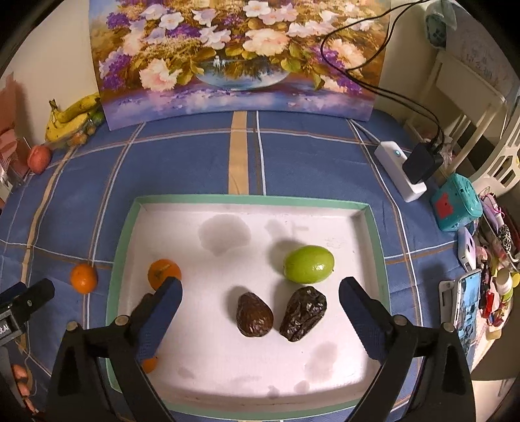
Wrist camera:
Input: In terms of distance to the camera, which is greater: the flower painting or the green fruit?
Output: the flower painting
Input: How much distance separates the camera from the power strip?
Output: 25.9 cm
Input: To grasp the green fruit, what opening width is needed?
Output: 4.9 cm
